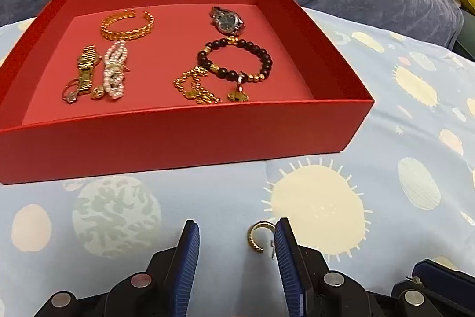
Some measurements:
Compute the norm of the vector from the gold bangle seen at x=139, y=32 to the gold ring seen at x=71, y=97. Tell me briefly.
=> Estimated: 10.0 centimetres.
